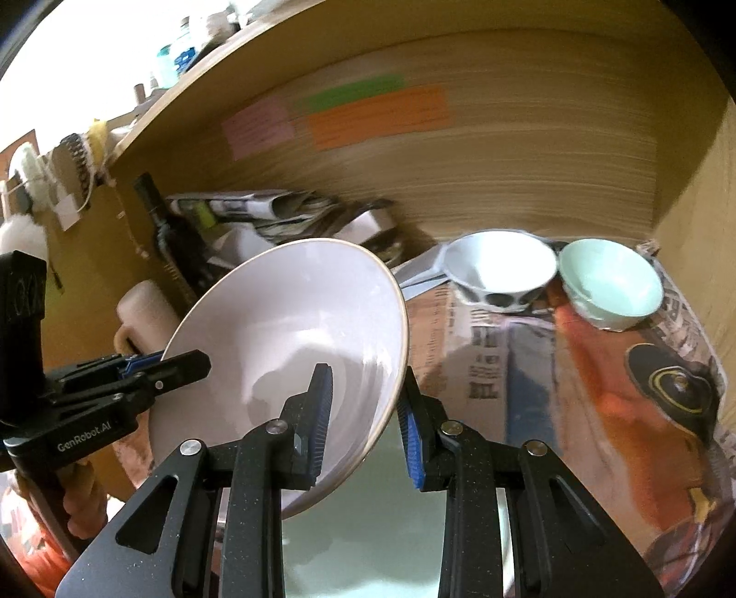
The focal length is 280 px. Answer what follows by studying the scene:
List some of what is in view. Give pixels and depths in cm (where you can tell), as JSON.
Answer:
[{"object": "pale green plate", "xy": [391, 529], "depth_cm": 15.5}, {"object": "white bowl", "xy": [501, 267], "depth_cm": 34.1}, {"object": "mint green bowl", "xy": [612, 281]}]

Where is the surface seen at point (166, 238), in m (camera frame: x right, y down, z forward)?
(-0.251, -0.087, 0.302)

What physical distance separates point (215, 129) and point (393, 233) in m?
0.384

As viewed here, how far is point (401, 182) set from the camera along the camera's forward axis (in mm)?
376

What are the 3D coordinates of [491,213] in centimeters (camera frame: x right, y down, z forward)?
(18.7, -12.8, 35.3)

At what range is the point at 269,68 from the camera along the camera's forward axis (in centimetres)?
21.7

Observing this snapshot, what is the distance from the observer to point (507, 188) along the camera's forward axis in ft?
1.054

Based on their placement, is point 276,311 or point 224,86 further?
point 224,86

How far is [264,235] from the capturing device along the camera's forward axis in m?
0.363

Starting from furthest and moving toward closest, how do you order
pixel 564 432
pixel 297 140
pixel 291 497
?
pixel 297 140 → pixel 564 432 → pixel 291 497

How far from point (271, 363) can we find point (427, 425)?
0.122m

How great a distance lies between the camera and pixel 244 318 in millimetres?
182

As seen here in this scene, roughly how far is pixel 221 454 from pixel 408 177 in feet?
1.277

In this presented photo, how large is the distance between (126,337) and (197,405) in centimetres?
28.1

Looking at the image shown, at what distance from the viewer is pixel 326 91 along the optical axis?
1.031 feet

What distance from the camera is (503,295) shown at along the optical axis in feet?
0.846

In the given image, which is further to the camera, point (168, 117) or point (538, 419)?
point (168, 117)

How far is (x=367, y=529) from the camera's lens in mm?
160
